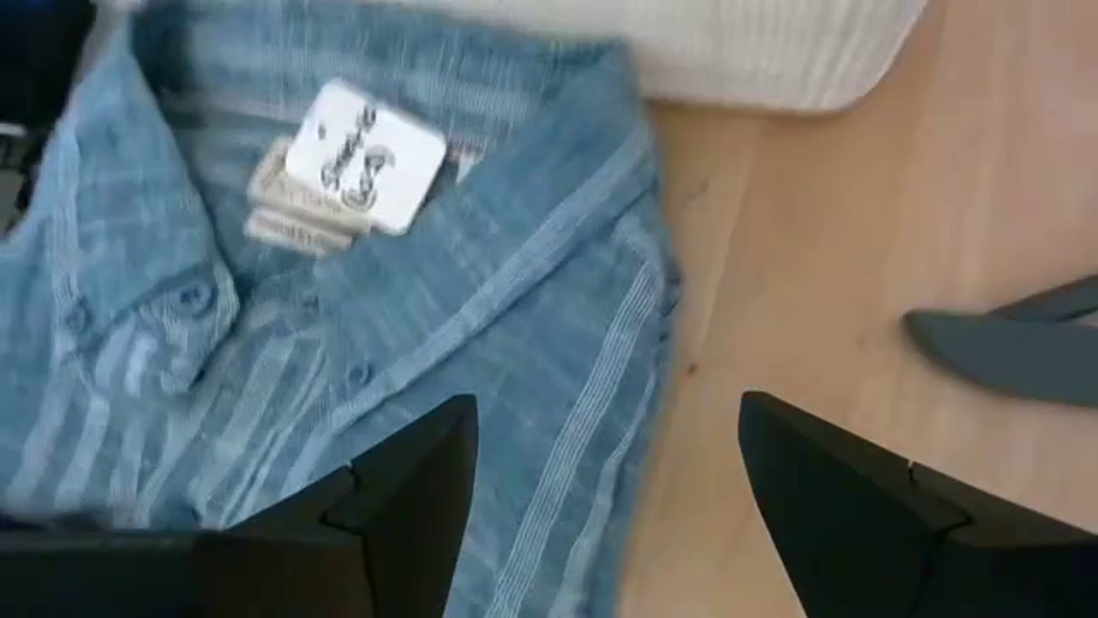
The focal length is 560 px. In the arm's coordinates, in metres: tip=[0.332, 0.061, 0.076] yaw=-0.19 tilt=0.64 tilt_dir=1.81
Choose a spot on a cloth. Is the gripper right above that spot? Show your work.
Cloth: pixel (218, 359)
Going straight down, the gripper lands at: (642, 421)
Gap right in the picture ~ -0.130 m
Gap up in the picture ~ 0.020 m
Picture right, in the arm's axes = (cos(yaw), sin(yaw)) = (cos(-0.19), sin(-0.19)) = (0.982, -0.189)
Picture up, in the arm's axes = (-sin(yaw), cos(yaw)) = (0.189, 0.982)
Move = gap right * picture right + gap up * picture up = -0.130 * (0.982, -0.189) + 0.020 * (0.189, 0.982) = (-0.124, 0.044) m
New position = tip + move = (0.332, 0.061) + (-0.124, 0.044) = (0.208, 0.105) m
Distance to move = sqrt((-0.124)**2 + 0.044**2) = 0.132 m
Lined up (within 0.02 m)? 0.132 >= 0.02, so no
